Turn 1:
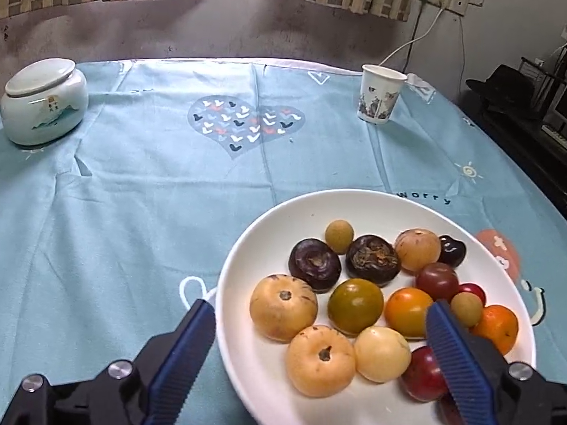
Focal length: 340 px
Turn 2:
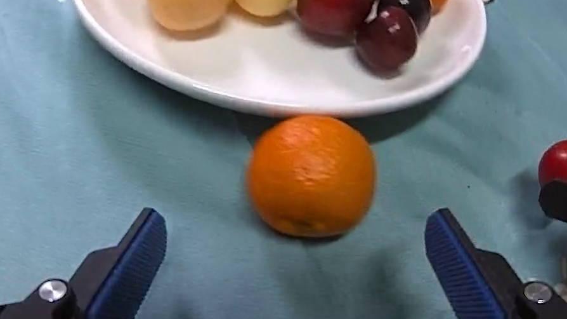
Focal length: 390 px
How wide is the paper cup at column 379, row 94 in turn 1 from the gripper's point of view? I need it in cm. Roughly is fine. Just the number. 6
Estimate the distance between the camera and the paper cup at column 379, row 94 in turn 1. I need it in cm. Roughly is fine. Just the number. 48
